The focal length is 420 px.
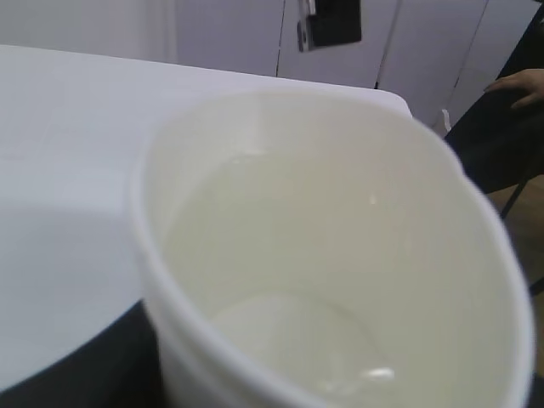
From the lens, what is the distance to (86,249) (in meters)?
0.267

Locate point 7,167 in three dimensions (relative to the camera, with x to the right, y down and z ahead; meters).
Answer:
(-0.203, -0.017, 0.323)

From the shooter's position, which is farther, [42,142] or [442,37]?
[442,37]

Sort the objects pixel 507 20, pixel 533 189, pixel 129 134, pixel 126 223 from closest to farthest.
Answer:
pixel 126 223
pixel 129 134
pixel 507 20
pixel 533 189

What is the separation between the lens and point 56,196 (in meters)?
0.305

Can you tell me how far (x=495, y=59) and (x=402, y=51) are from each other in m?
0.282

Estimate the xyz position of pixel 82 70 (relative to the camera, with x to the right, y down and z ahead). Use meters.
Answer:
(-0.215, -0.136, 0.480)

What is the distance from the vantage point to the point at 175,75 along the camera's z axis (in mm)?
499

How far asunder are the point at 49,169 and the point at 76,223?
7.3 cm

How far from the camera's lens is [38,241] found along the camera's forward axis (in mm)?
268

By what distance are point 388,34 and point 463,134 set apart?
350 millimetres

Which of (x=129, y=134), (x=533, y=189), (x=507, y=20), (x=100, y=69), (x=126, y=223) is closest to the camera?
(x=126, y=223)

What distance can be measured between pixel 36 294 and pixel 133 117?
0.215m

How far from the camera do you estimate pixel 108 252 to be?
0.875 ft

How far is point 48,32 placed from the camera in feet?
2.107

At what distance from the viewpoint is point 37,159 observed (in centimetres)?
33.7

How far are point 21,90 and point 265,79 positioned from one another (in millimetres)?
263

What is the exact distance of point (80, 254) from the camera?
0.264 metres

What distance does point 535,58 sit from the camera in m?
0.962

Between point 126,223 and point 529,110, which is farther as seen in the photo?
point 529,110

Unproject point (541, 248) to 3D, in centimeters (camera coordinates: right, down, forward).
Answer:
(84.6, 18.4, 132.4)

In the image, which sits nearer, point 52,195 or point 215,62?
point 52,195

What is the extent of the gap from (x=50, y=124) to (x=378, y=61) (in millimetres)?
1029
